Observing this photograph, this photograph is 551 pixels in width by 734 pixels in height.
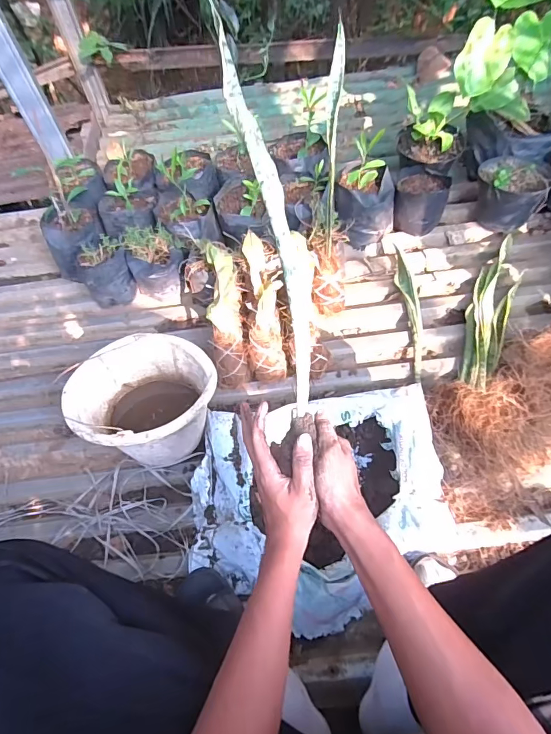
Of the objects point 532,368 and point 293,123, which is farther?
point 293,123

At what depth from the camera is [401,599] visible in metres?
0.387

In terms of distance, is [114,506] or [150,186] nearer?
[114,506]

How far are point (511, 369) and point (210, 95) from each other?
150.0 cm

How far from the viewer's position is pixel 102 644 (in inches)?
14.94

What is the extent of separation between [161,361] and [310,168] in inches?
24.18

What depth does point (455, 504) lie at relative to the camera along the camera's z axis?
70.5 cm

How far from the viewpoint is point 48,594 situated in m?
0.365

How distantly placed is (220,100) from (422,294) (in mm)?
1134

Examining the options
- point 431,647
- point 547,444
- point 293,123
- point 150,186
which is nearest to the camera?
point 431,647

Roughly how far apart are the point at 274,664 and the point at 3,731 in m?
0.226

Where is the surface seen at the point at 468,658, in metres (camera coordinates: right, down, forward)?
(0.162, 0.246, 0.352)

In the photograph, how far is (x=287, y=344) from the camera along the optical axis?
858 mm

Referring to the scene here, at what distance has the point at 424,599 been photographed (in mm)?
387

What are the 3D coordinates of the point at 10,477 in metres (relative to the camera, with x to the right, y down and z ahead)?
(-0.528, 0.221, 0.832)

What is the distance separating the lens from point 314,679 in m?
0.597

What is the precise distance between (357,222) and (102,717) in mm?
995

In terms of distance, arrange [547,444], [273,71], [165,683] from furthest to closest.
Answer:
[273,71] → [547,444] → [165,683]

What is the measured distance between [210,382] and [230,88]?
438 mm

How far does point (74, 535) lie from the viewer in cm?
74.8

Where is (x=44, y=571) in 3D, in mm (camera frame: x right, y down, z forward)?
(-213, 189, 385)

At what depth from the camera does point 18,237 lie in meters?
1.239
